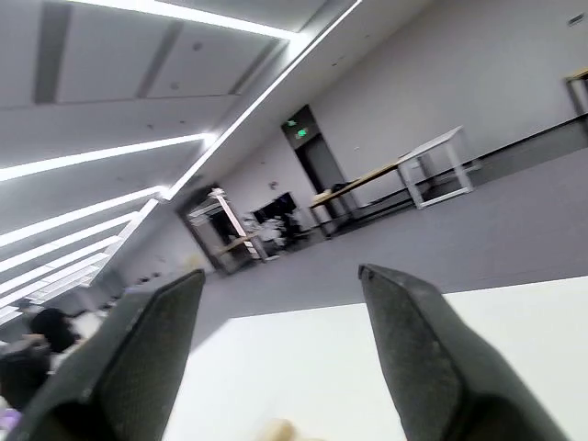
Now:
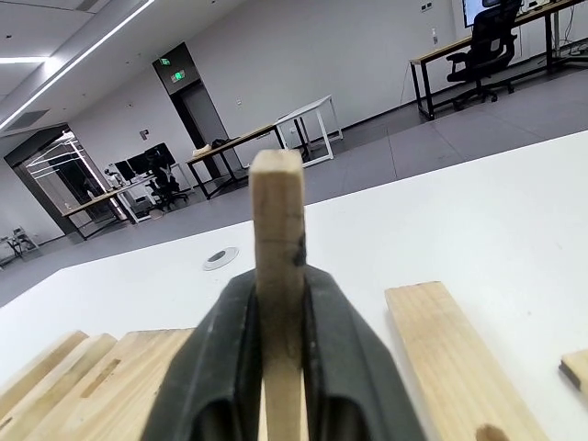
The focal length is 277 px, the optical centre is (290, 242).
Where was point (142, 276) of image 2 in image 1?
[307, 347]
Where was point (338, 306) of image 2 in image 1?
out of view
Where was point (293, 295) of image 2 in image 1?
out of view
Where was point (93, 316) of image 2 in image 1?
[267, 389]
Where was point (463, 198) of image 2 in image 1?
out of view
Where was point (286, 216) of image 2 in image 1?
moved
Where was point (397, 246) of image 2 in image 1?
out of view
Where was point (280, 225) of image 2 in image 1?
out of view
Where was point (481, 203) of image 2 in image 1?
out of view
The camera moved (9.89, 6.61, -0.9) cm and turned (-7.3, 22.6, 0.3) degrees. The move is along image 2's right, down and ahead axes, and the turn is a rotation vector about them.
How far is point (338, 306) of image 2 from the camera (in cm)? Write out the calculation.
Match in image 1: out of view, so can't triangulate
Estimated depth ≈ 6.9 cm
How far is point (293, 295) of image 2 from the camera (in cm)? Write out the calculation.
Match in image 1: out of view, so can't triangulate
Estimated depth ≈ 7.3 cm
